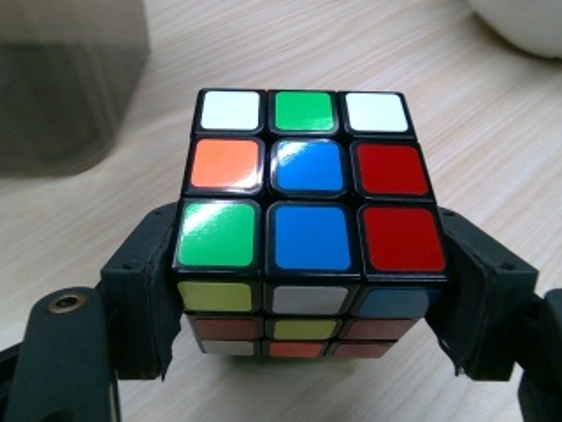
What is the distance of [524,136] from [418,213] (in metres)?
0.17

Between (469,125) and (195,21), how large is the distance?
7.77 inches

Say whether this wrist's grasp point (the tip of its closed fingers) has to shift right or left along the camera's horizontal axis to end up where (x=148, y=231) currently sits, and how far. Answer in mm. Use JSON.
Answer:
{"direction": "left", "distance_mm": 34}

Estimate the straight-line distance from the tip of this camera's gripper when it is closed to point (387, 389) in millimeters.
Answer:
59

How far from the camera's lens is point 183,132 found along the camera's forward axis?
19.8 centimetres

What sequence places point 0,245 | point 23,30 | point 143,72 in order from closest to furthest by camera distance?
point 23,30
point 0,245
point 143,72

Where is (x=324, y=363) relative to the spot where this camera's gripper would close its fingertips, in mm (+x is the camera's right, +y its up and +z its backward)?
(9, -44, -15)

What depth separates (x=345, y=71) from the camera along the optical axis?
0.24 metres

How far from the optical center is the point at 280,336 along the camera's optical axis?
0.299ft

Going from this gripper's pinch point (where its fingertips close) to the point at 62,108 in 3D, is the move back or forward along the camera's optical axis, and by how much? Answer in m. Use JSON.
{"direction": "forward", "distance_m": 0.039}

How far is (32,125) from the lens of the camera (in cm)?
15.2

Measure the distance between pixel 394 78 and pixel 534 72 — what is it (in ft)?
0.29

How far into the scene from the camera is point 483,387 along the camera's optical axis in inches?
4.92

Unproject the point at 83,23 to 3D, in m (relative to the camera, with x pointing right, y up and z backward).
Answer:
(-0.078, 0.073, -0.146)

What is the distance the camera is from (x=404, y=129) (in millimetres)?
88

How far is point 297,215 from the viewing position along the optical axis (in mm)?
75

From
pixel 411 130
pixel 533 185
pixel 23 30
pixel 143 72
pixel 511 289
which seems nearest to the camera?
pixel 511 289

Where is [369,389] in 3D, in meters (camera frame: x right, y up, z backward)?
(0.029, -0.058, -0.124)

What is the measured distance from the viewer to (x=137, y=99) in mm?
214

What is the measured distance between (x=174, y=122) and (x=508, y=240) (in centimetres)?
16.8

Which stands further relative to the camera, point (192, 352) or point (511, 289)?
point (192, 352)

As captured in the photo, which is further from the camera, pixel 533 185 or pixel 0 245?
pixel 533 185

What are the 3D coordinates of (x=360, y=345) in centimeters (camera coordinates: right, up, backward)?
(2.0, -3.4, -9.6)

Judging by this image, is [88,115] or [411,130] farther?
[88,115]

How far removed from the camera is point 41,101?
0.478ft

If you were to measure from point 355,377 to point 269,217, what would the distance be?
0.259 ft
